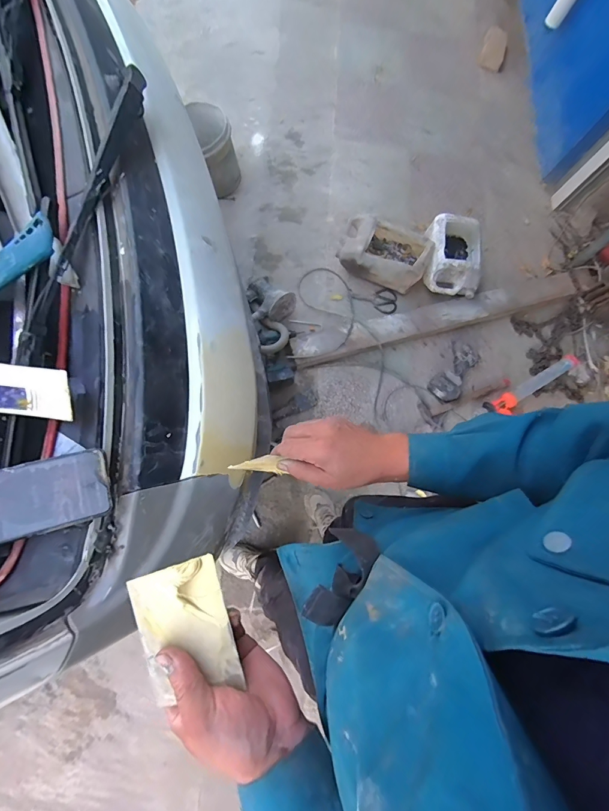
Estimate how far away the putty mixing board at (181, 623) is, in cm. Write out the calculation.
Edges: (207, 554), (242, 690)
Actual span ≈ 12.4 cm
Span in pixels = √((242 - 207)² + (690 - 554)²) = 140 px
Focal length ≈ 360 px
Distance from the camera = focal length · actual span / span in pixels = 360 · 12.4 / 140 = 31.9 cm
